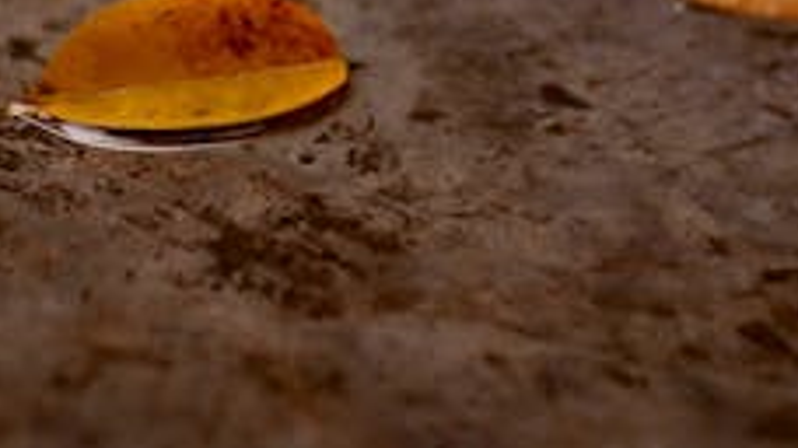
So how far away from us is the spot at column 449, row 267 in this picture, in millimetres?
About 375 millimeters
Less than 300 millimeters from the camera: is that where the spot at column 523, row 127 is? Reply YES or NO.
NO
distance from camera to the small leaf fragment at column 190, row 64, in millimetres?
About 398 millimeters
